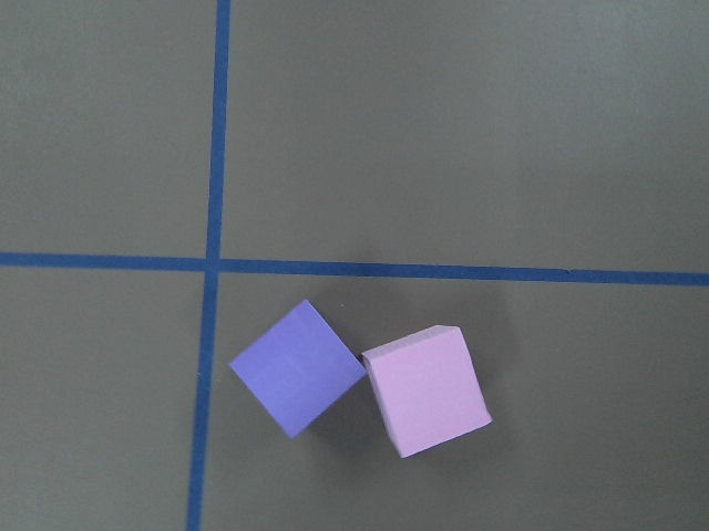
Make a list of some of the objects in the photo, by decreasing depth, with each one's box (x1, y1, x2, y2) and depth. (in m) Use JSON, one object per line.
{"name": "purple cube", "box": [230, 301, 366, 438], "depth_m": 0.284}
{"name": "pink cube", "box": [363, 325, 492, 458], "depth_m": 0.282}

